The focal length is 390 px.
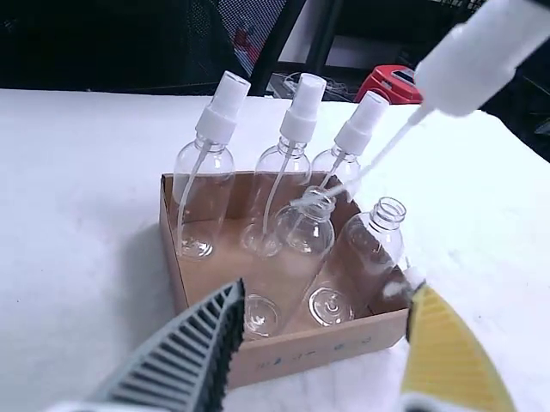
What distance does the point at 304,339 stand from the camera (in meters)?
0.234

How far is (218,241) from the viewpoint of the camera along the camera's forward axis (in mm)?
346

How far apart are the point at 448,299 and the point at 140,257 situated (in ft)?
0.915

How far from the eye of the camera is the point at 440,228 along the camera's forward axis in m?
0.440

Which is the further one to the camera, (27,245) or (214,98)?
(27,245)

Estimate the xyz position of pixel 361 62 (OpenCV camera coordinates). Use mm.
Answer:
(571, -970, 2603)

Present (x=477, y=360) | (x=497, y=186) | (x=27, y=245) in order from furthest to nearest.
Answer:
(x=497, y=186), (x=27, y=245), (x=477, y=360)

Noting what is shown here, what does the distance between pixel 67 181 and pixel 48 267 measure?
10.1cm

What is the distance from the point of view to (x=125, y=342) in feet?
0.869

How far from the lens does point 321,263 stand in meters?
0.260

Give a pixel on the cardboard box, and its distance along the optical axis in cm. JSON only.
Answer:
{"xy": [284, 355], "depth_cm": 24.3}

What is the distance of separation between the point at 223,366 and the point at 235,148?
0.385 m

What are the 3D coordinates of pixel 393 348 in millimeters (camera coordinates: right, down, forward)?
(93, 112, 309)

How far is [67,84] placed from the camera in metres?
0.641

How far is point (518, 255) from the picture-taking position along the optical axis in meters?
0.438

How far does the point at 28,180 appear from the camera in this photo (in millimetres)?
353

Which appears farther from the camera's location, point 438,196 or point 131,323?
point 438,196

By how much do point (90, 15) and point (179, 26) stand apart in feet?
0.421
